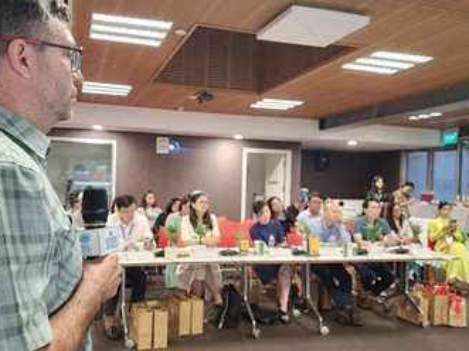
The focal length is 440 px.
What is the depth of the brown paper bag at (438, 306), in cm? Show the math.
Edge pixels: (437, 293), (437, 325)
Real size ≈ 35.4 cm
Size in pixels = 325 − 293 = 32 px
Depth = focal length × real size / size in pixels = 440 × 35.4 / 32 = 486.8 cm
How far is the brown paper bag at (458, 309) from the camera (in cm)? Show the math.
Edge pixels: (457, 295), (458, 327)
Real size ≈ 34.9 cm
Size in pixels = √((458 − 457)² + (327 − 295)²) = 32 px
Depth = focal length × real size / size in pixels = 440 × 34.9 / 32 = 479.9 cm
